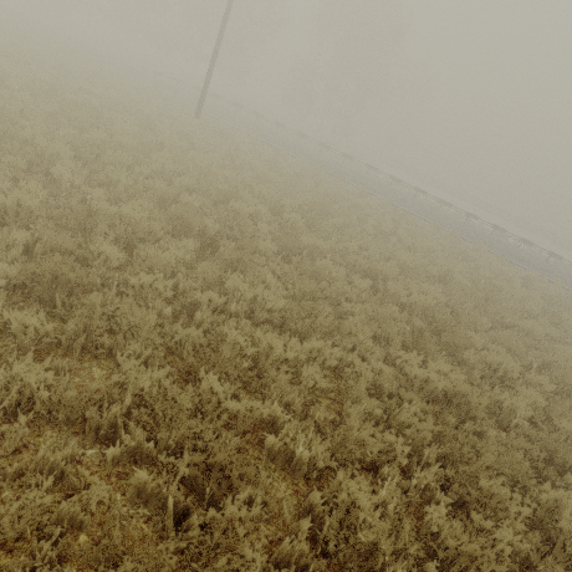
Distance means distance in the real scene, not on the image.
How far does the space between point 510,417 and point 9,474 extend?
22.7 ft

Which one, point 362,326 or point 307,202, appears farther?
point 307,202

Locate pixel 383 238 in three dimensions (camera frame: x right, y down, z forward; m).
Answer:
(3.43, -1.71, 13.87)

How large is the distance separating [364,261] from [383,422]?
5.14 metres

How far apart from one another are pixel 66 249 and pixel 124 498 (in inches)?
145

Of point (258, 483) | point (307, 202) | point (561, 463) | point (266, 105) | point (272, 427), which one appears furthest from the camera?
point (266, 105)

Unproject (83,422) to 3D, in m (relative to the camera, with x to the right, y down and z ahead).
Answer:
(-1.95, 1.31, 3.92)

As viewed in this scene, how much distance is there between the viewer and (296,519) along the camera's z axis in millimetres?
3945

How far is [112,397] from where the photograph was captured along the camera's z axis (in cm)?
403

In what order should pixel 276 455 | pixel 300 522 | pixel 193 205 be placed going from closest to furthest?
pixel 300 522, pixel 276 455, pixel 193 205

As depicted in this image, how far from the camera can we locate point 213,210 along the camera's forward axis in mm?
9158

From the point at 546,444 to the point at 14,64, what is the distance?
19.8 metres

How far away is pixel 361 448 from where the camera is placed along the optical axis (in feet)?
15.1

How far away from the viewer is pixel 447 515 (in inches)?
186

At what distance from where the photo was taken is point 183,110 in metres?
20.9

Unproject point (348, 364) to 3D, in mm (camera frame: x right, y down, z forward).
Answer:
(985, 1220, 6287)

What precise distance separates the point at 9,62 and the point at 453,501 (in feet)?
62.8

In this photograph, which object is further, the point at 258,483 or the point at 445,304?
the point at 445,304

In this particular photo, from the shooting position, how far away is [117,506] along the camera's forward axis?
3.33m

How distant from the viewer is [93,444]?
3.77m

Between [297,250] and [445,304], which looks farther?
[445,304]
